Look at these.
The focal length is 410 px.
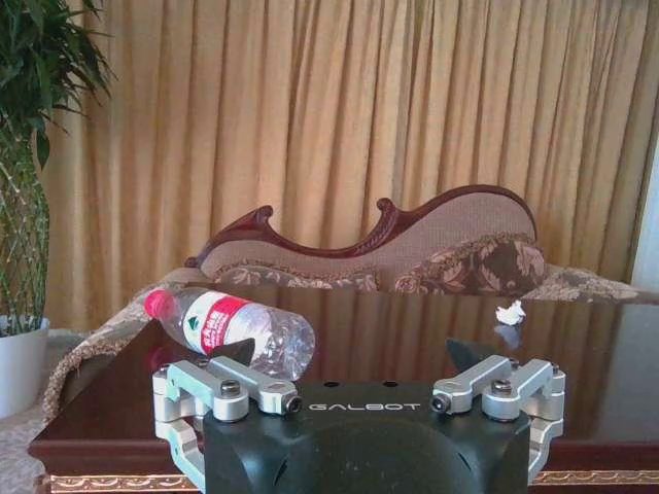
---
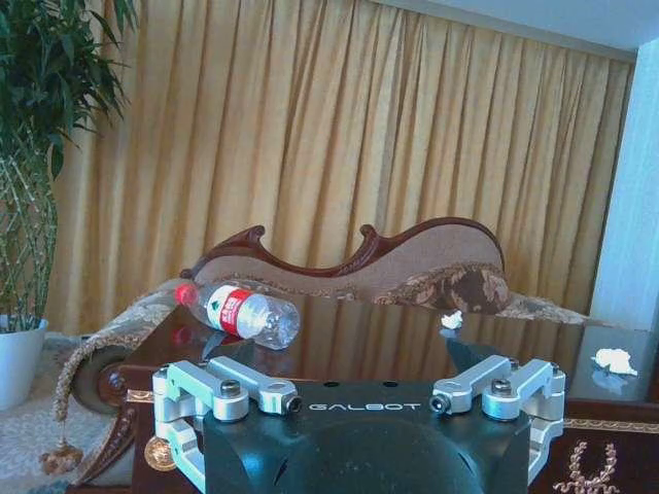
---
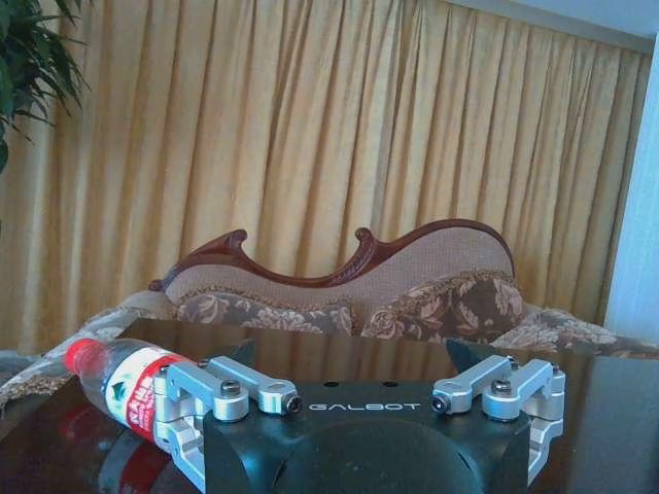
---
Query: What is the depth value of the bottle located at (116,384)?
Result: About 30cm
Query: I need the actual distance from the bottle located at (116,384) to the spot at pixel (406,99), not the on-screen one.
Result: About 243cm
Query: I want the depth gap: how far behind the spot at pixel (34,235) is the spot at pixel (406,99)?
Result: About 37cm
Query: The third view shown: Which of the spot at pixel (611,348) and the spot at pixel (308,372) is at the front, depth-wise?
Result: The spot at pixel (308,372)
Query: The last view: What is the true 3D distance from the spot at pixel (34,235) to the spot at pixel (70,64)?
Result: About 93cm
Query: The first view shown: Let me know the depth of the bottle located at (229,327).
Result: About 37cm
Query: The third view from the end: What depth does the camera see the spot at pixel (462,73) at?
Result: About 245cm
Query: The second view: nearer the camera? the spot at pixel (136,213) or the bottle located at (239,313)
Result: The bottle located at (239,313)
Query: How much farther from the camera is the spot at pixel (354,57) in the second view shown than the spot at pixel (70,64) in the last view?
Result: 93cm
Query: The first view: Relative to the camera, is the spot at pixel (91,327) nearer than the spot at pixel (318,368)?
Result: No
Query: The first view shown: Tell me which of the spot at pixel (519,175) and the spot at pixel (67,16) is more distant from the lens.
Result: The spot at pixel (519,175)
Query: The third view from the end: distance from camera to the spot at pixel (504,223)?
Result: About 195cm
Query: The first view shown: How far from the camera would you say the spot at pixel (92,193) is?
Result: About 223cm
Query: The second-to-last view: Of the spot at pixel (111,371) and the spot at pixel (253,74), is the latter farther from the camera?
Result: Yes
